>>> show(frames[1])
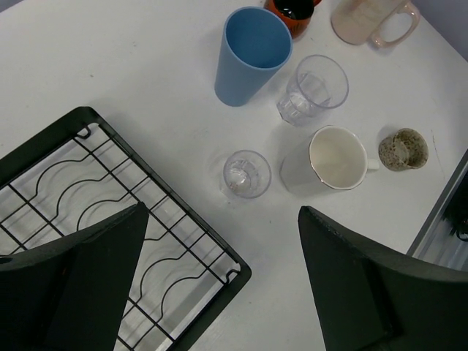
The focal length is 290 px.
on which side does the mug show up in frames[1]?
Right.
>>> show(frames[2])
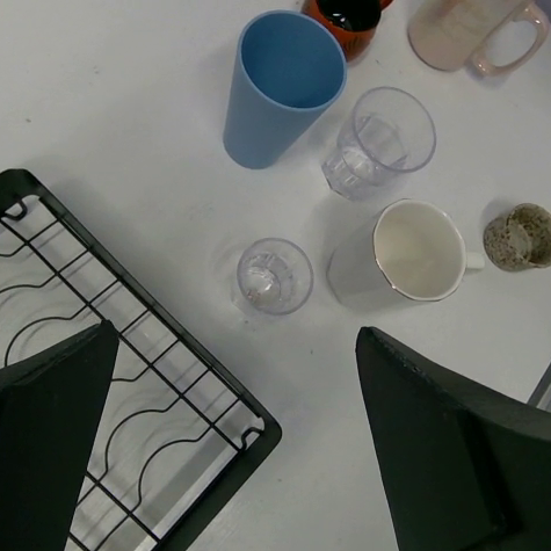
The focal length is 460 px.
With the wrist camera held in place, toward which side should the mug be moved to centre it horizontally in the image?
Left.
